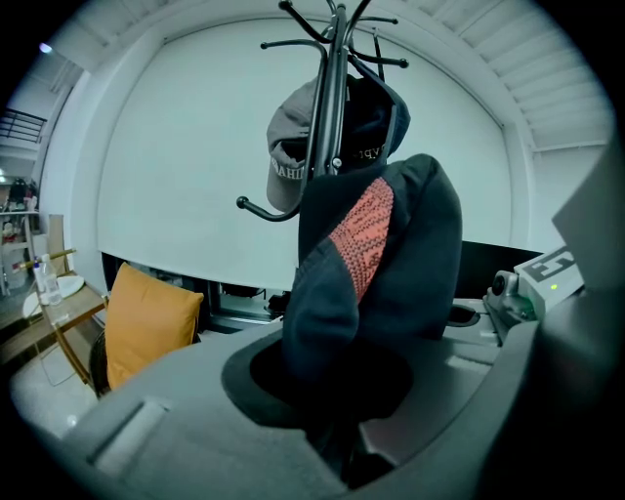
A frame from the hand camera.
Less than 1 metre from the camera: is that where the point at (245, 226) is?
yes

What is the Euclidean distance between the point at (363, 259) and the point at (214, 272)?
0.651 metres

What is the true 3D distance from the point at (228, 174) to the point at (279, 149)?
0.440 metres

